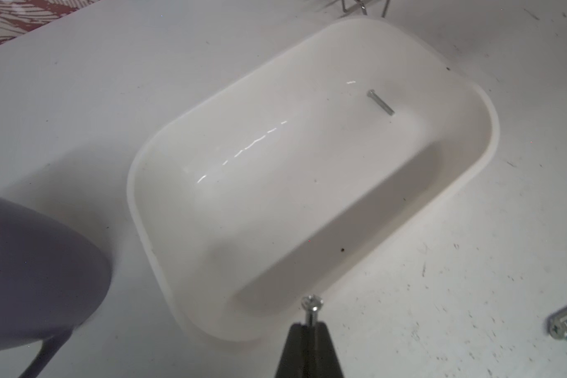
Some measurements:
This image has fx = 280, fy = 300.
Input: Tell me the distance between the camera and the storage box. Give it in millimetres. Number only.
Output: 188
Input: Do you know how wide the storage box is, in millimetres? Number only.
Output: 168
Input: Roughly how long would you say the storage box is, in millimetres? Number only.
Output: 243
